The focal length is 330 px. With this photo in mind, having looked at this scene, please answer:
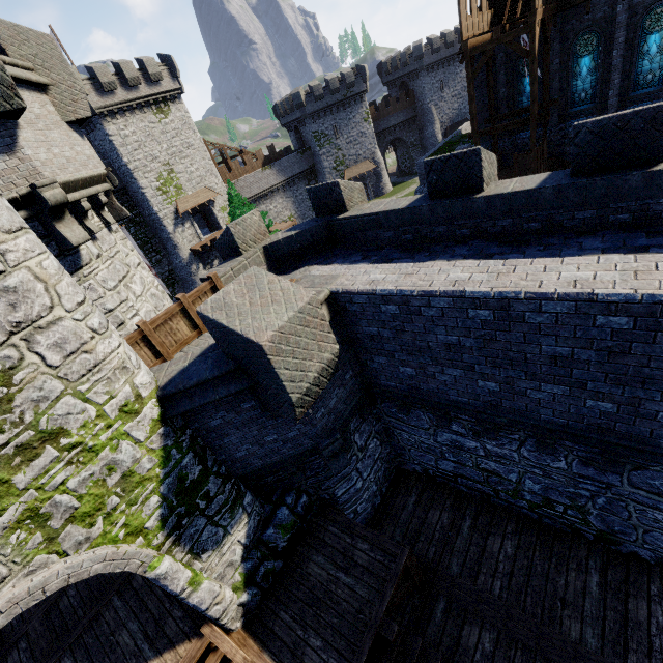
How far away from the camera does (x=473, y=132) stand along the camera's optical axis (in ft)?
62.3

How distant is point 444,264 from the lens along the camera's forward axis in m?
5.67

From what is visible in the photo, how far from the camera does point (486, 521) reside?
860cm

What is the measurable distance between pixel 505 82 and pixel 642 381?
26.0 m

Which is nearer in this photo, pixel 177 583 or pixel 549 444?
pixel 177 583

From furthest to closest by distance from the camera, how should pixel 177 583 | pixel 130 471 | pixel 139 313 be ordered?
1. pixel 139 313
2. pixel 177 583
3. pixel 130 471

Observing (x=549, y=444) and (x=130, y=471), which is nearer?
(x=130, y=471)

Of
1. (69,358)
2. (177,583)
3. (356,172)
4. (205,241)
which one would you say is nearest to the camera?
(69,358)

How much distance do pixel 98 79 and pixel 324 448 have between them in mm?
39576

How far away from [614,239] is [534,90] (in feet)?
49.9

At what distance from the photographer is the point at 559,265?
4566 mm

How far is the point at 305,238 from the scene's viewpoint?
421 inches

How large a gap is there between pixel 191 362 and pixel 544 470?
24.5 ft

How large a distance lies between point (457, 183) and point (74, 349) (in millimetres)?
8311

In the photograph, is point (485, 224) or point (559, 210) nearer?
point (559, 210)

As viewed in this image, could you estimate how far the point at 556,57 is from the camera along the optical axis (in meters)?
20.0

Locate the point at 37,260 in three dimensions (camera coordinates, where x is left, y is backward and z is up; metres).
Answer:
(3.67, -4.14, 0.89)

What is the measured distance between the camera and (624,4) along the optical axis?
17531mm

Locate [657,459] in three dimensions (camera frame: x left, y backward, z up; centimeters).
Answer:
(-479, -487, -188)

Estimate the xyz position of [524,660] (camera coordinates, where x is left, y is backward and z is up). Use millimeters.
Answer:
(-3786, -6496, -6445)

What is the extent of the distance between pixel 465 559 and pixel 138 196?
134 ft

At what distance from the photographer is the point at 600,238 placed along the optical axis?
6.53 m

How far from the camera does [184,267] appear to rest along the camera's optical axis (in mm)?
38156
